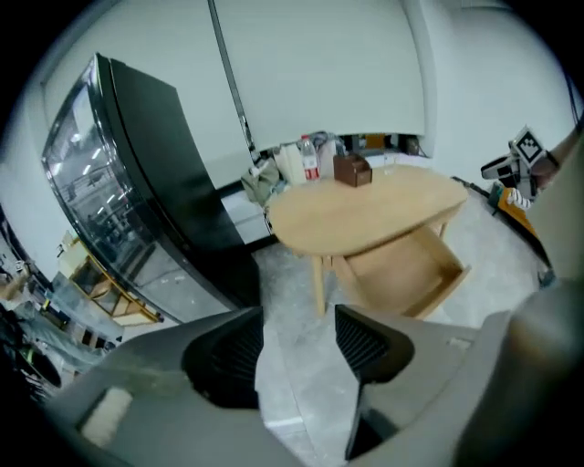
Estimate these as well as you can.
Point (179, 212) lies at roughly 287 mm from the camera.
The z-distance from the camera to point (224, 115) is 630 mm.
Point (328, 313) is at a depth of 598 mm.
